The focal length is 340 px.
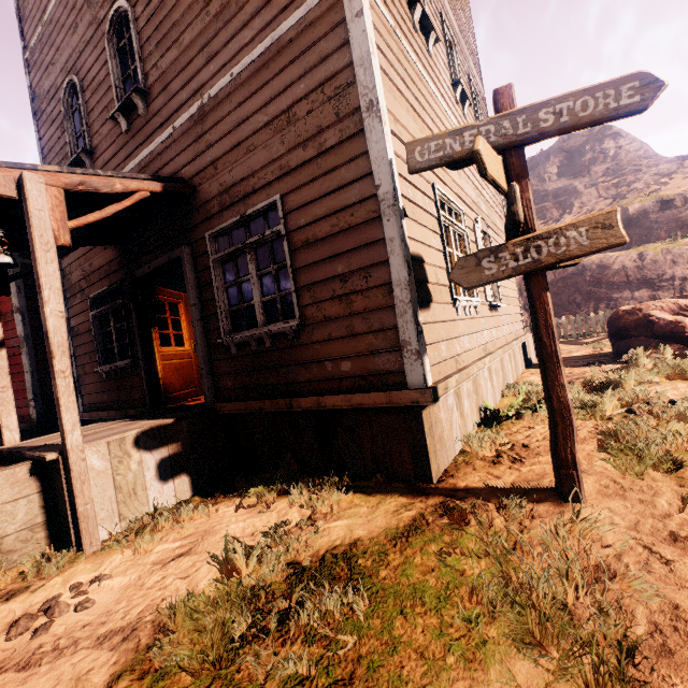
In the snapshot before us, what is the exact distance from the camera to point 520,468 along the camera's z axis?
3324 millimetres

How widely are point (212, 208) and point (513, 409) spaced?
506cm

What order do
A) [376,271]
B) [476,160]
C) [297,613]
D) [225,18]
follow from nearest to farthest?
[297,613], [476,160], [376,271], [225,18]

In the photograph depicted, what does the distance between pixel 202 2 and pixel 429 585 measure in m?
6.63

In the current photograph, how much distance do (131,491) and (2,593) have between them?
1139 mm

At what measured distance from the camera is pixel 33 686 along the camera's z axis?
1.88 metres

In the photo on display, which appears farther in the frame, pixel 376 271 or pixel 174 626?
pixel 376 271

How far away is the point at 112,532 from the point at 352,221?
4031 millimetres

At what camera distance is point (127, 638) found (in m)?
2.09

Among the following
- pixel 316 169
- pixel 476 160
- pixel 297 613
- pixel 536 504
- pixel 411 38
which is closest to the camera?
pixel 297 613

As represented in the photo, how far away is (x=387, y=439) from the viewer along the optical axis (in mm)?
3584

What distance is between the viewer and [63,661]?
2008 mm

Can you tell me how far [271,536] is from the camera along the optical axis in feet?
9.67

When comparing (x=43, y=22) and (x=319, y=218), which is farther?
(x=43, y=22)

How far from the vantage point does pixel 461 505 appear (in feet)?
8.43

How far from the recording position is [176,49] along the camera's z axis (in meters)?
4.74

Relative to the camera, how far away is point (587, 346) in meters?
11.9

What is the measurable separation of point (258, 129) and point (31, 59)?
774 centimetres

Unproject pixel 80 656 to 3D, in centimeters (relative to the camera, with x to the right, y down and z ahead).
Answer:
(-155, 184, 202)

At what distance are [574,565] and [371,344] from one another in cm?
222

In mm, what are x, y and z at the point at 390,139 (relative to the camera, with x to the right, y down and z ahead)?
(447, -1959, 3291)

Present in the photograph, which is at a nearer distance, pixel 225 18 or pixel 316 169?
pixel 316 169

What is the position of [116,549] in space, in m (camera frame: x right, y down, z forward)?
(-2.14, 1.93, 3.23)
